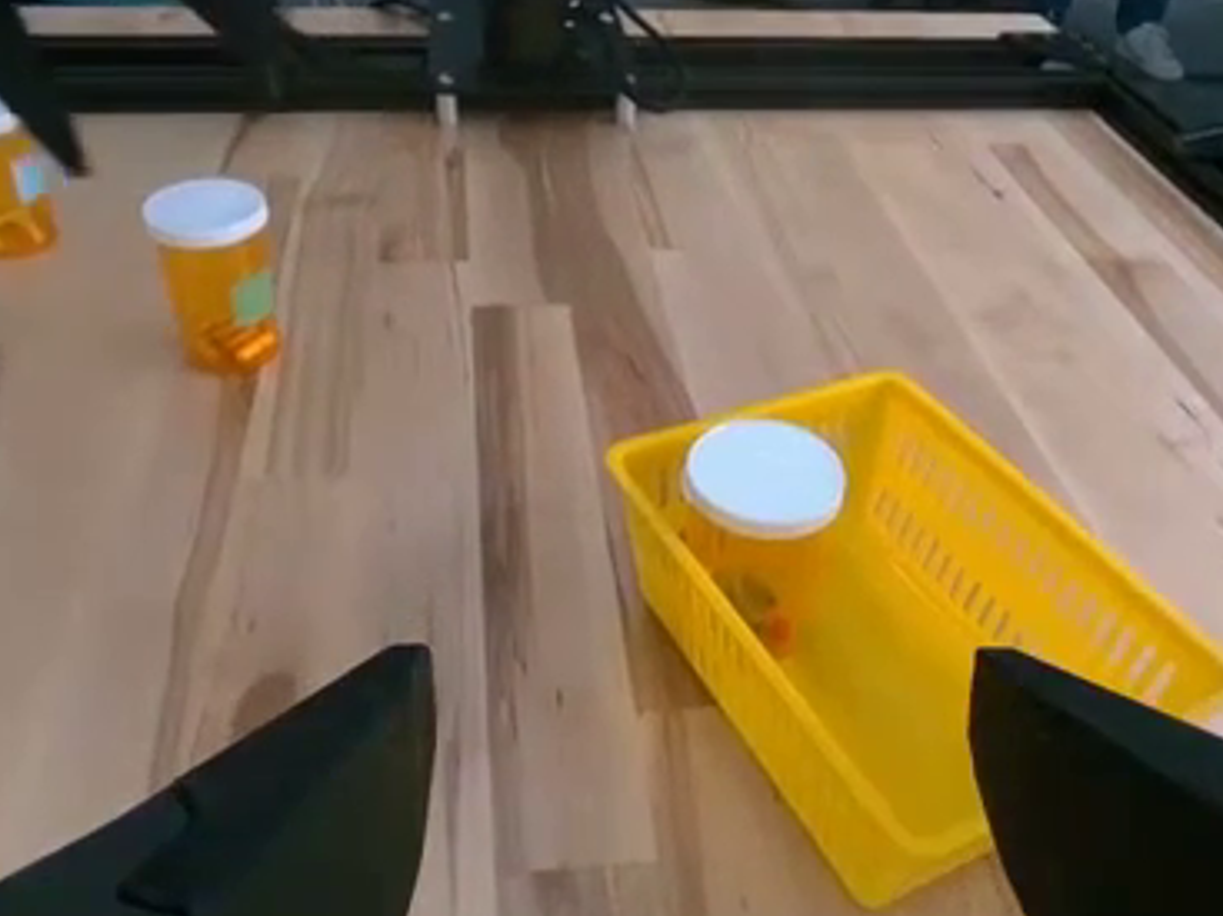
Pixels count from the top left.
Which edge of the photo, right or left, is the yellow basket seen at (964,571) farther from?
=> Left.
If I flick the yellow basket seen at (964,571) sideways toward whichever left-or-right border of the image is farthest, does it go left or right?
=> Left.
